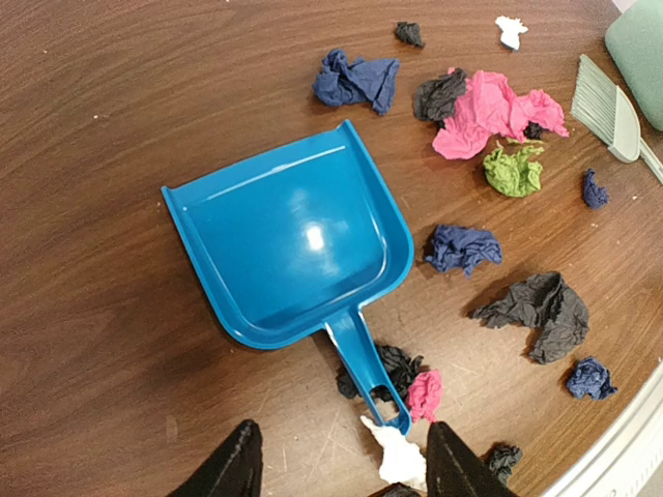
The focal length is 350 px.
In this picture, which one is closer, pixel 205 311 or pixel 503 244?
pixel 205 311

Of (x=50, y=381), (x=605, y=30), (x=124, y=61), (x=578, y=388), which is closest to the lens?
(x=50, y=381)

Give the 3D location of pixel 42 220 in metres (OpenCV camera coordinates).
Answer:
(-0.199, -0.026, 0.174)

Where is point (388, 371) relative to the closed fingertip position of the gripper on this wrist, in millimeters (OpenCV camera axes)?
(27, 11, 97)

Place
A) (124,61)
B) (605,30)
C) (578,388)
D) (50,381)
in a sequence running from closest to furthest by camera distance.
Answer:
1. (50,381)
2. (124,61)
3. (578,388)
4. (605,30)

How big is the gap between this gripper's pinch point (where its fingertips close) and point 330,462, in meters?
0.119

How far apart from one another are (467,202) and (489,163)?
33 mm

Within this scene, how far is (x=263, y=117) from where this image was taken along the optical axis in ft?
0.707

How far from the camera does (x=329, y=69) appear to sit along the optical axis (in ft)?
0.715

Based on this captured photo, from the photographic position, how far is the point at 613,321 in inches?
9.95

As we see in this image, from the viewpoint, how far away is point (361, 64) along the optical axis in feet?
0.705

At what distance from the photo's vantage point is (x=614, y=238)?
269 millimetres

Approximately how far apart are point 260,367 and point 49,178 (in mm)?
195

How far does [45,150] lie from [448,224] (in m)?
0.295

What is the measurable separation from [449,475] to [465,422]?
0.518 feet

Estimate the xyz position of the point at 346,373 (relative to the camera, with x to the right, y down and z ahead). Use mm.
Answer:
(4, 67, 196)

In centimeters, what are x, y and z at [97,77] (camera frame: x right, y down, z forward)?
(-18.4, -13.8, 19.5)

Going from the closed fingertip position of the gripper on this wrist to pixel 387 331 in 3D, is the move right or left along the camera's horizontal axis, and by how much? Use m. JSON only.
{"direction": "right", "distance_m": 0.028}

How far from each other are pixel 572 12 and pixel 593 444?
1.784 feet

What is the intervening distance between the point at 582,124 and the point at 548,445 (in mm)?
310

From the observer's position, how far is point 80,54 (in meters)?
0.194

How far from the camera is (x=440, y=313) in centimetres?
21.8

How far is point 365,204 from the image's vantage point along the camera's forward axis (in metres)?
0.216

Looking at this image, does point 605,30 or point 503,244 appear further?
point 605,30

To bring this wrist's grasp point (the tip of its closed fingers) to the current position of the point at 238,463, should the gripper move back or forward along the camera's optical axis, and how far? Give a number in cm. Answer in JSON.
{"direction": "back", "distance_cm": 1.7}

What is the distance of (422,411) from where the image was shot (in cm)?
18.7
